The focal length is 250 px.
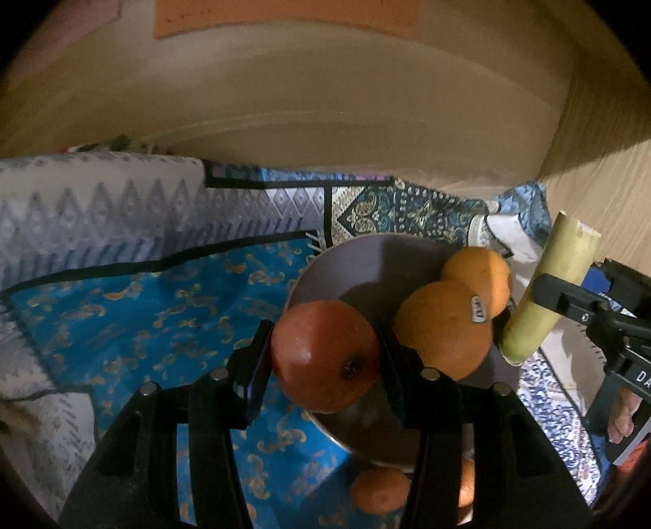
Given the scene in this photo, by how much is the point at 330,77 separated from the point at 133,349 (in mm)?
258

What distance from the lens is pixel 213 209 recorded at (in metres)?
0.155

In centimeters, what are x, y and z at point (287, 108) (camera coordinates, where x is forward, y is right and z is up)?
(17.3, -3.0, 12.5)

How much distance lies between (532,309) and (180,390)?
18.2cm

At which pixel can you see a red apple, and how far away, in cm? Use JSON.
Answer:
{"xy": [325, 356], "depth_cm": 8.5}

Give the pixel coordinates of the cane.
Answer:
(567, 252)

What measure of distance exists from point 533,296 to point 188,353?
0.228m

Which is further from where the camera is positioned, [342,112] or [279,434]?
[342,112]

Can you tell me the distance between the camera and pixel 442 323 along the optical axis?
0.126m

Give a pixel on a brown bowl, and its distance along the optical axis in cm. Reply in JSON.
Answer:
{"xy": [366, 260], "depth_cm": 21.3}

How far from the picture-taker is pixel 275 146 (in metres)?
0.196

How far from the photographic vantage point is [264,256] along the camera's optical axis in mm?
210

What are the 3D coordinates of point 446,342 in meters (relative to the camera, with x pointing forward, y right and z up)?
(0.122, 0.067, -0.045)

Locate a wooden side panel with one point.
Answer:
(601, 121)

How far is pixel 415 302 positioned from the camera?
14.3 centimetres

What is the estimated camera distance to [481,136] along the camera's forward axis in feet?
0.764

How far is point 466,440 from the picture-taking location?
0.348 ft

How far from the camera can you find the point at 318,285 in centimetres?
19.1

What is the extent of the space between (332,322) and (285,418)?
92 mm

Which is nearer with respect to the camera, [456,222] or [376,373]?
[376,373]

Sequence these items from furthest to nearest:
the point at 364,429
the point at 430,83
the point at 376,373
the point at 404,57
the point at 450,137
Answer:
the point at 450,137 → the point at 430,83 → the point at 404,57 → the point at 364,429 → the point at 376,373
